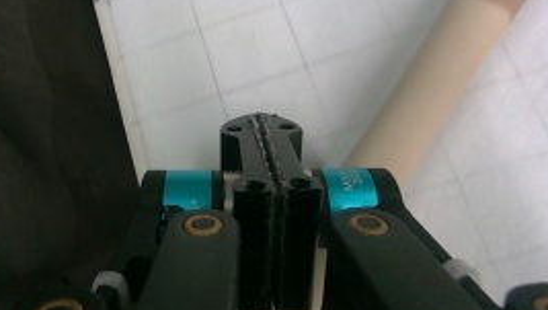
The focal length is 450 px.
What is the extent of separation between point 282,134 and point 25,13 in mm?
143

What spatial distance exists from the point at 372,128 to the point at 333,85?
0.061 feet

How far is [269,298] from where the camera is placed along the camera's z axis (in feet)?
0.263

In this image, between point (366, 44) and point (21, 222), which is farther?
point (21, 222)

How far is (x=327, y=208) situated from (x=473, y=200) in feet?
0.172

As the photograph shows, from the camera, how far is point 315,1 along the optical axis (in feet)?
0.405

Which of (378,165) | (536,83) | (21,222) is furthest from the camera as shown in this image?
(21,222)

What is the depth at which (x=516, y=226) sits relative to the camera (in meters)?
0.112

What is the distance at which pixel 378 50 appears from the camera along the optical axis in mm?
121

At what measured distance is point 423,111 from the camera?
102mm

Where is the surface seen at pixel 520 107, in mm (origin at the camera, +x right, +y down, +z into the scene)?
(59, -12, 117)

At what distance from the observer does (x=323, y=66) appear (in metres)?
0.120

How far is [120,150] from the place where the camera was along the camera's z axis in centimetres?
16.5

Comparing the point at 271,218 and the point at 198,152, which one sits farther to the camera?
the point at 198,152

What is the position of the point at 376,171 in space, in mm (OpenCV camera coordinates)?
(17, 3, 81)

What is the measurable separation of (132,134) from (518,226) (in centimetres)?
9.7

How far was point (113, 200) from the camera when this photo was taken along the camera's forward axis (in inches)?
6.53
